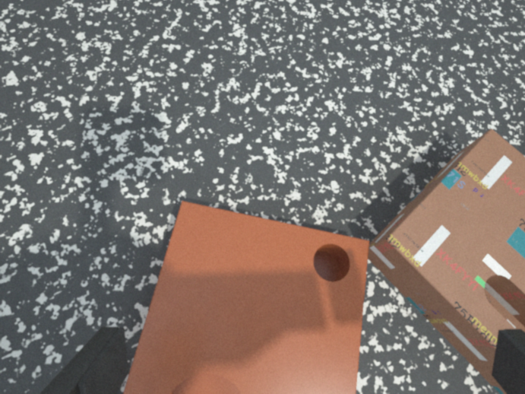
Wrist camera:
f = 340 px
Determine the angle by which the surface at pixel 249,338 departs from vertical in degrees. 90°
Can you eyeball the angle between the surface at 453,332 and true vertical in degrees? 0°
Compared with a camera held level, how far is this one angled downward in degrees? 70°
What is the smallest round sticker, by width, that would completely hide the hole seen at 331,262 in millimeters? 21 millimetres
